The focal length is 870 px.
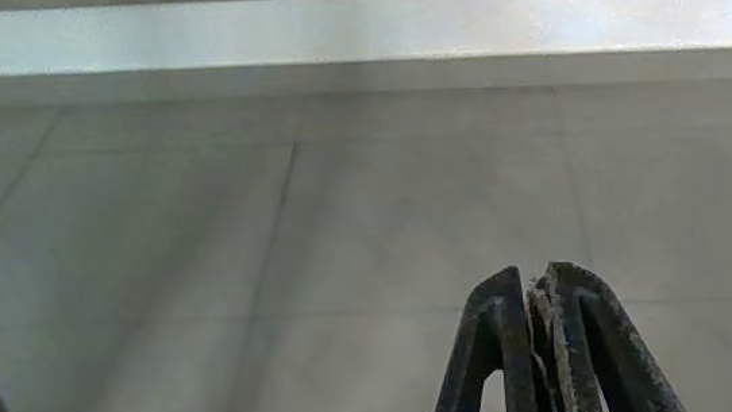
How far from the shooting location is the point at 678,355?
120.1 centimetres

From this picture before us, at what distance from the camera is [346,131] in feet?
5.63

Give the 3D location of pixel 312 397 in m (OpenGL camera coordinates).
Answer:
(-0.076, -0.281, -1.260)

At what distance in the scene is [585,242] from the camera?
4.604 ft

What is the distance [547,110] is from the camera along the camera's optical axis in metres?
1.69

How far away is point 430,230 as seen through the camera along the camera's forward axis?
1.47 meters

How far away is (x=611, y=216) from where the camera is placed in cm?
143.9

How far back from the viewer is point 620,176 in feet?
4.97

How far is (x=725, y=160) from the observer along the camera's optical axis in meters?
1.53

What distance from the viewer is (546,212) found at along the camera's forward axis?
1.47 metres
